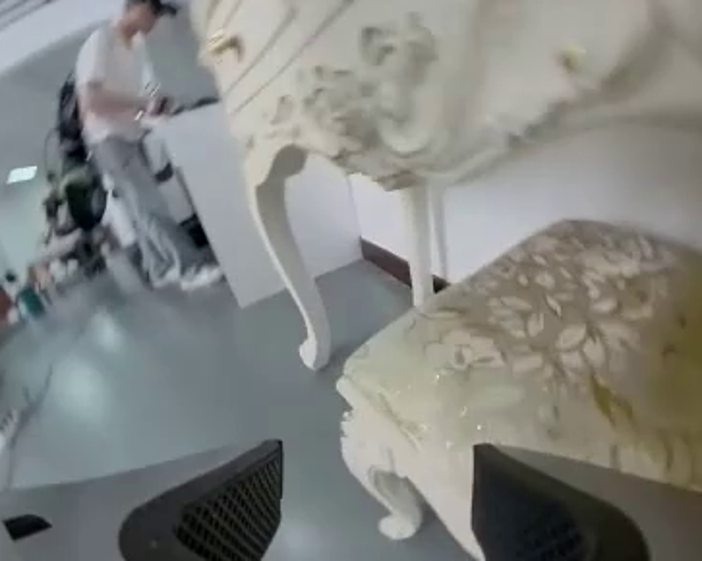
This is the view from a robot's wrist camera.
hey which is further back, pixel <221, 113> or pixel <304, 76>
Given pixel <221, 113> and pixel <304, 76>, the farther one from the lens is pixel <221, 113>.
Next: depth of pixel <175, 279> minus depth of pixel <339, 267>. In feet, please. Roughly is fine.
Subtracting the depth of pixel <339, 267> from that of pixel <175, 279> gives 1 foot.
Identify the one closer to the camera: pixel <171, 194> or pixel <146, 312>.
Of pixel <171, 194> and pixel <146, 312>, the camera is closer to pixel <146, 312>.
